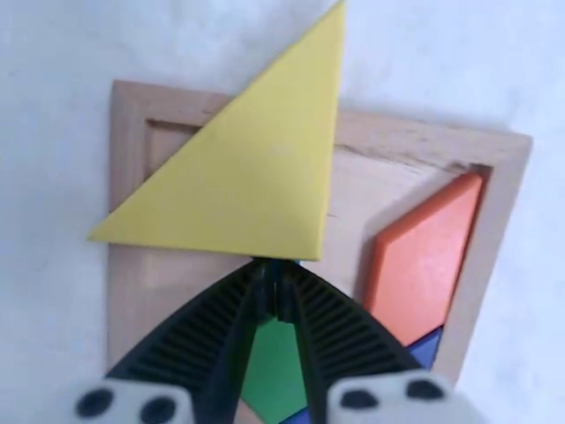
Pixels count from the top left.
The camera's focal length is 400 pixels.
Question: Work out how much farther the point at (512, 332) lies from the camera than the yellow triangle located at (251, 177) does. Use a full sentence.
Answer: Relative to the camera, the point at (512, 332) is deeper than the yellow triangle located at (251, 177) by 0.027 m.

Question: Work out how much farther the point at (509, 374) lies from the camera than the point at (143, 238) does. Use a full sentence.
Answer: Relative to the camera, the point at (509, 374) is deeper than the point at (143, 238) by 0.028 m.

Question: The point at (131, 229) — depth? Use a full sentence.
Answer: From the viewpoint of this photo, the point at (131, 229) is 0.115 m away.

